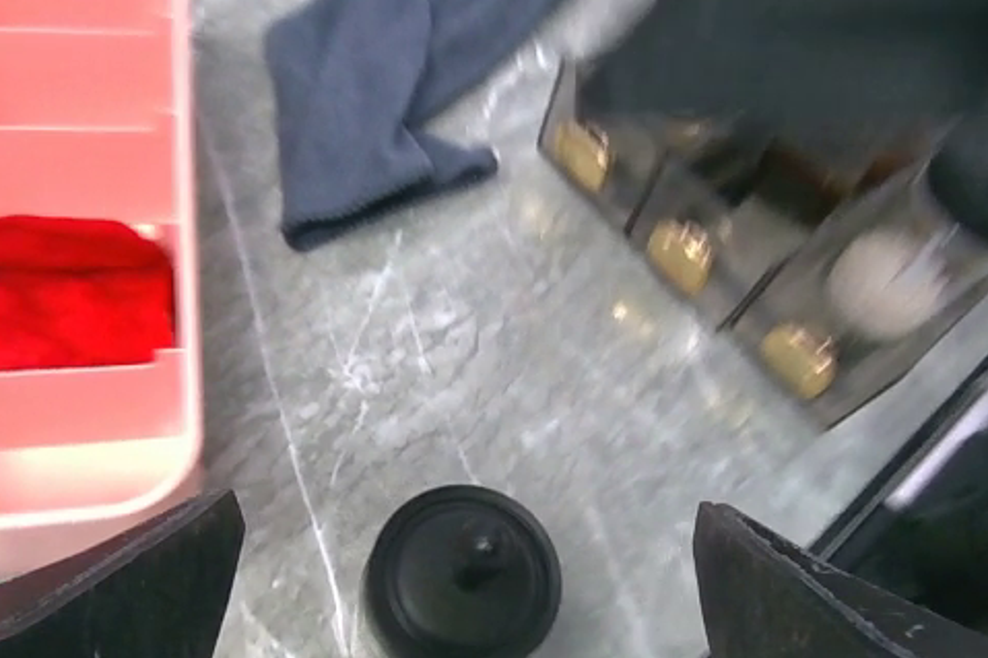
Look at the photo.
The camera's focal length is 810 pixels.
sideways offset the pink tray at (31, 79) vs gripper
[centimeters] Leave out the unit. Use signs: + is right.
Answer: -22.1
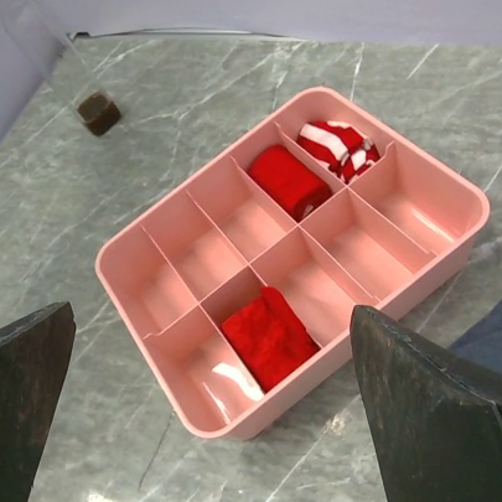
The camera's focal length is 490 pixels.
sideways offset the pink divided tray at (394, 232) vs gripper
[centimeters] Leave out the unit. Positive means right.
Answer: +15.3
